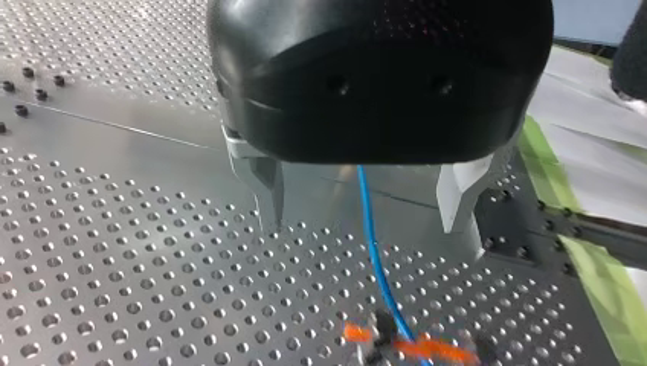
Input: Which object lies further away from the lens, the blurred orange-tabbed fork clip at (405, 348) or the spot at pixel (234, 224)? Reply in plain English.
Output: Looking at the blurred orange-tabbed fork clip at (405, 348) and the spot at pixel (234, 224), the one further back is the spot at pixel (234, 224).
Input: Which is the far one, the spot at pixel (600, 322) or the spot at pixel (443, 340)? Reply in plain English.
Output: Comparing the spot at pixel (443, 340) and the spot at pixel (600, 322), the more distant object is the spot at pixel (600, 322).
Input: What distance separates the spot at pixel (457, 325) from the camera? Reply in plain English.
Output: Looking through the camera, the spot at pixel (457, 325) is about 337 mm away.
Input: quick check: the spot at pixel (229, 339) or the spot at pixel (553, 202) closer to cam? Reply in plain English.
Output: Of the spot at pixel (229, 339) and the spot at pixel (553, 202), the lower depth value goes to the spot at pixel (229, 339).
Input: How far back from the lens is the spot at pixel (586, 199)? Reply in plain English.
Output: In camera coordinates, the spot at pixel (586, 199) has a depth of 523 mm.
Input: how far is it the blurred orange-tabbed fork clip at (405, 348) to the spot at pixel (586, 199)
Reply in plain English.
Output: A straight line from the blurred orange-tabbed fork clip at (405, 348) to the spot at pixel (586, 199) would be 335 mm long.
